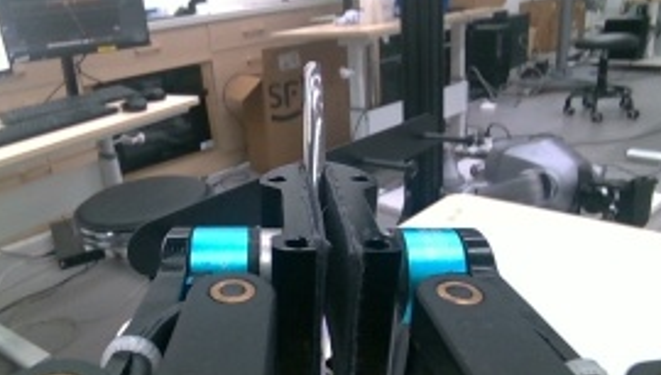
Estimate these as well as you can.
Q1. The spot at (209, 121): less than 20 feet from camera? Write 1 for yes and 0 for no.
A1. 1

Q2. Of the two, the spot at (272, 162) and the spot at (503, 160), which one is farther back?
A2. The spot at (272, 162)

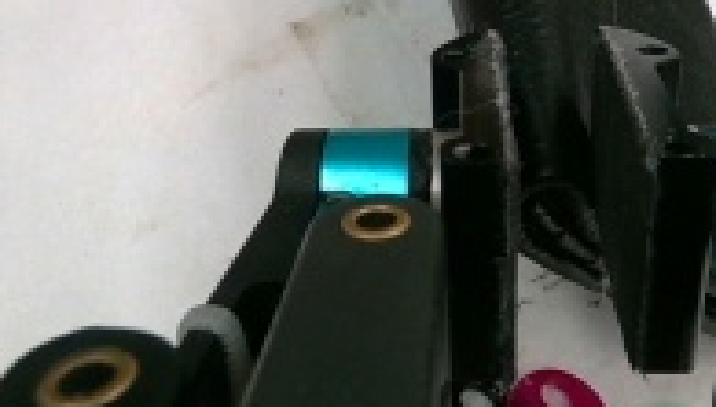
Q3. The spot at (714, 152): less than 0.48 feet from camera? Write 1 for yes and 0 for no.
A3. 1

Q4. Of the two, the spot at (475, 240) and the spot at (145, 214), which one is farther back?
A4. The spot at (145, 214)

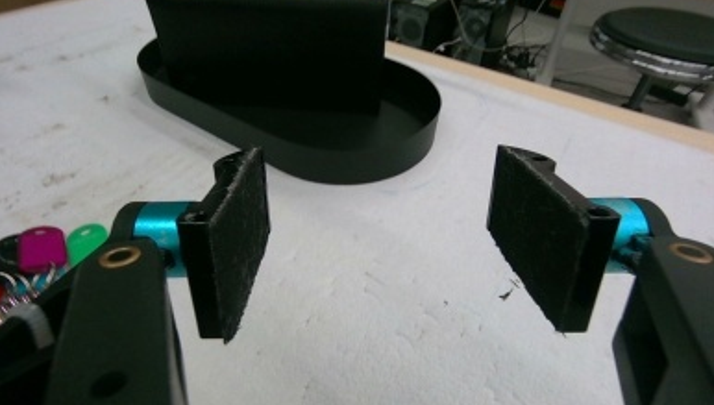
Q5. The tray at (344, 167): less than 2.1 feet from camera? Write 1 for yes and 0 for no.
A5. 1

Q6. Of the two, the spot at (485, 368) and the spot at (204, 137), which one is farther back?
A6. The spot at (204, 137)

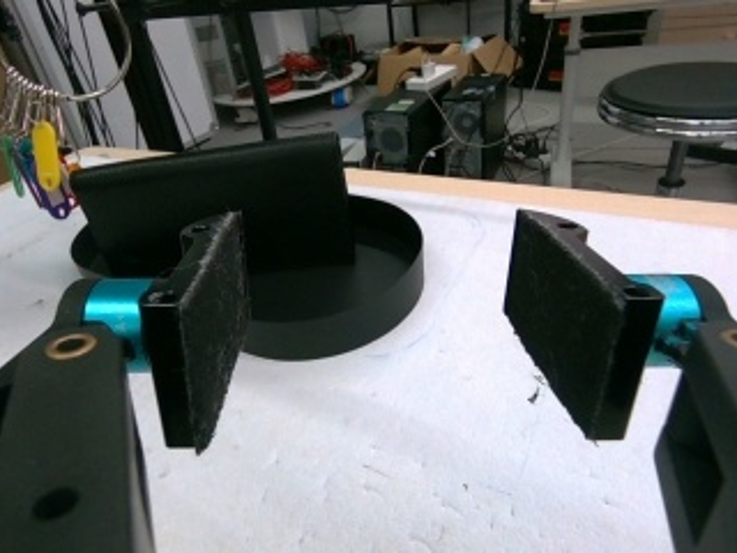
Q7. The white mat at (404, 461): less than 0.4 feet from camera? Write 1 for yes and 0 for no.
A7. 0

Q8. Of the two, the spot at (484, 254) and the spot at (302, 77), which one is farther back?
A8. The spot at (302, 77)

